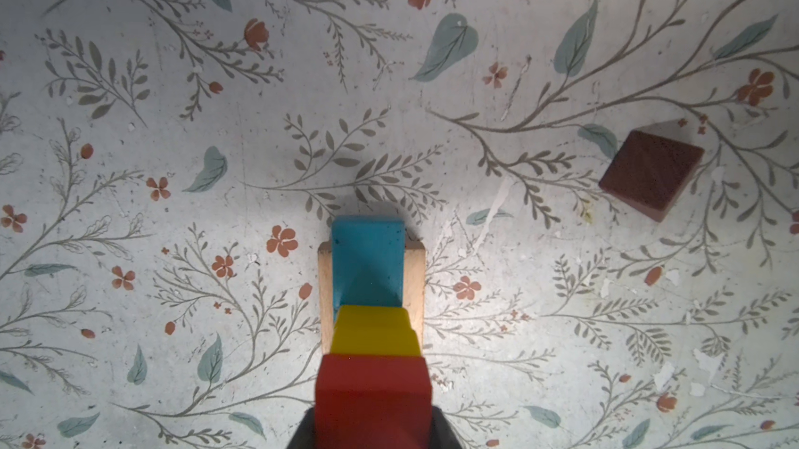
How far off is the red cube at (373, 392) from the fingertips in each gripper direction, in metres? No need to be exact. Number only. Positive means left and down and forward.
(0.00, -0.02, -0.01)
